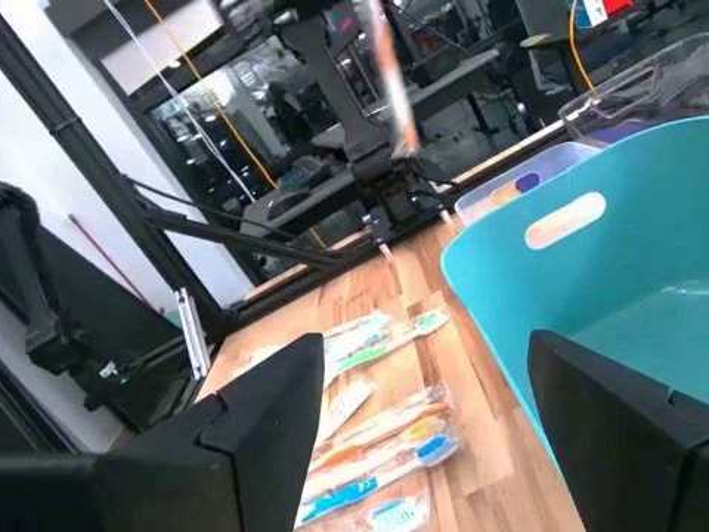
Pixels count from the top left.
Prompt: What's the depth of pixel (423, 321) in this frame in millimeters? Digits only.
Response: 497

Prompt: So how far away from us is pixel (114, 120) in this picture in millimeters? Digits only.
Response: 3397

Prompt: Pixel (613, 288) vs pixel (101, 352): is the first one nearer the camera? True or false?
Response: true

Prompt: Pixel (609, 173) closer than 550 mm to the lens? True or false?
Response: true

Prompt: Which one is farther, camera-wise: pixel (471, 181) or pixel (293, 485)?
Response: pixel (471, 181)

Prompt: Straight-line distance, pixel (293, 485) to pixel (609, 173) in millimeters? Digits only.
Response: 310

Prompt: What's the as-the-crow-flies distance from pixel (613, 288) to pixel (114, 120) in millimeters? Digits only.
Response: 3702

